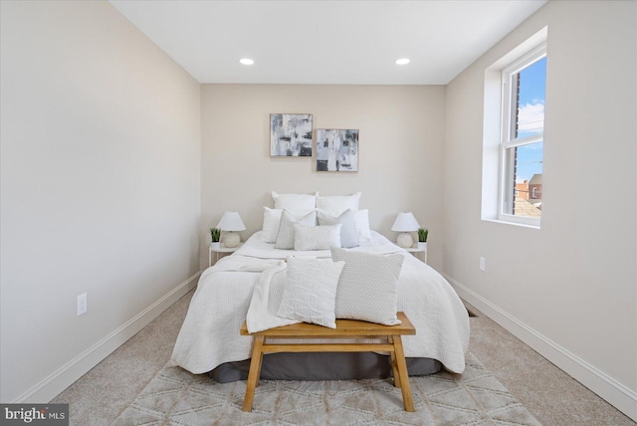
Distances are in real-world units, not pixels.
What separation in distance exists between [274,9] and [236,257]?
1.82m

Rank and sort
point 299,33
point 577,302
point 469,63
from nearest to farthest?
point 577,302 < point 299,33 < point 469,63

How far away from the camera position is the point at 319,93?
3895 millimetres

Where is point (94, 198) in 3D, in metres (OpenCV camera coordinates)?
(-1.45, -0.09, 2.08)

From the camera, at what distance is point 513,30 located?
2.59 meters

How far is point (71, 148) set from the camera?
74.4 inches

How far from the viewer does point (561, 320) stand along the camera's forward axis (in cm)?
207

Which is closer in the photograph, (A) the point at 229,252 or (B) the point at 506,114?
(B) the point at 506,114

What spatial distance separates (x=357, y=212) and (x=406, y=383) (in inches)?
79.1

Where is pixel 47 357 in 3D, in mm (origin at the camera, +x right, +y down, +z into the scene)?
(-1455, 777, 1729)

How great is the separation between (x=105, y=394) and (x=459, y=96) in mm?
3991

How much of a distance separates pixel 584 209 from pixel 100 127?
10.1 feet

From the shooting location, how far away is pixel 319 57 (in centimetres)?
312

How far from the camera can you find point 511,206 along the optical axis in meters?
2.94

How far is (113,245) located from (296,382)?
1573 mm

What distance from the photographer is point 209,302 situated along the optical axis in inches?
73.0

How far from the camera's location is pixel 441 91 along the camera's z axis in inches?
154

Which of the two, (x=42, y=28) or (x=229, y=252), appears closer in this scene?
(x=42, y=28)

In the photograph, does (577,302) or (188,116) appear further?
(188,116)

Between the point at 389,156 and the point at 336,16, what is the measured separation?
6.17ft

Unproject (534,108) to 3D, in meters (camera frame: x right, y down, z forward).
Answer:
(1.75, -0.84, 2.61)

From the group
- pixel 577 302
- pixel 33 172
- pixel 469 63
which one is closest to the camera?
pixel 33 172

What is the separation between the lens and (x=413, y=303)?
189 cm
